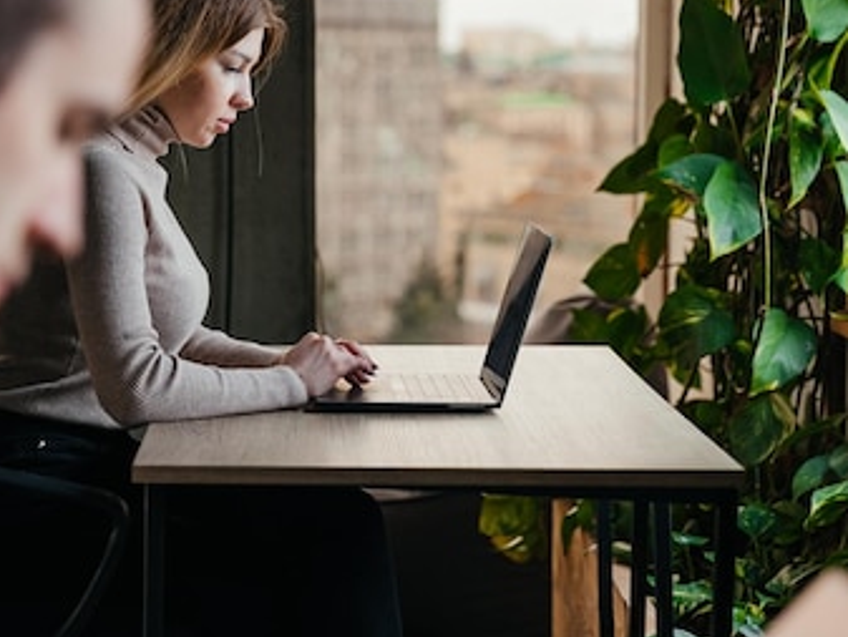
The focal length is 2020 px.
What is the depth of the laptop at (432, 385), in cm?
294.5
